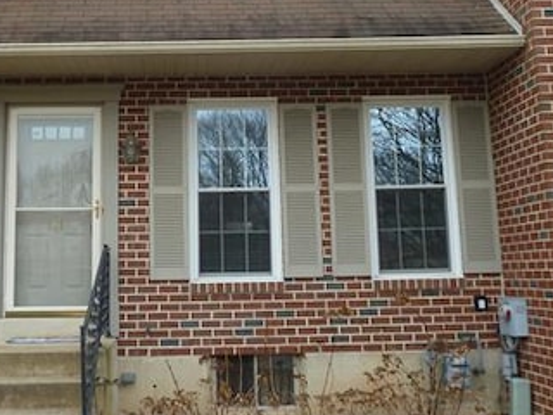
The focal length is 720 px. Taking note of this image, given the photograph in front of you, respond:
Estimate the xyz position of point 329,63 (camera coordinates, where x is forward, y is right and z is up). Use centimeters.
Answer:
(645, 47, 129)

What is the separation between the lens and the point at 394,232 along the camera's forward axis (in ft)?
22.5

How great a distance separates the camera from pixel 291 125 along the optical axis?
6721mm

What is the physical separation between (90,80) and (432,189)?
335 centimetres

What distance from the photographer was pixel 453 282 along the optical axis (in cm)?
680

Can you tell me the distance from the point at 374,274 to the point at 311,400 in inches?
48.3

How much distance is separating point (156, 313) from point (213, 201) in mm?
1131

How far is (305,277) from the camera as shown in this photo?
6.63m

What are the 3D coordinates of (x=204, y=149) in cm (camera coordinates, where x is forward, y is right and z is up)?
(672, -67, 54)

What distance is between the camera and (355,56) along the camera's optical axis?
20.7 feet

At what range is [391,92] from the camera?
6.85 meters

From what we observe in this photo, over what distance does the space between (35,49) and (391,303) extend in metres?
3.82

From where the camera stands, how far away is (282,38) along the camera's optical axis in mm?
6015

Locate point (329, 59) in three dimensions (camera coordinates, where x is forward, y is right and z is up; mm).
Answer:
(6341, 462, 1304)

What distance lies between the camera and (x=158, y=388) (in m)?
6.38

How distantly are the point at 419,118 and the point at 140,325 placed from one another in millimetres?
3207

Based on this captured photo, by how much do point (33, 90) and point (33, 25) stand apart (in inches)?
25.2

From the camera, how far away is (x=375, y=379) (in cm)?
656
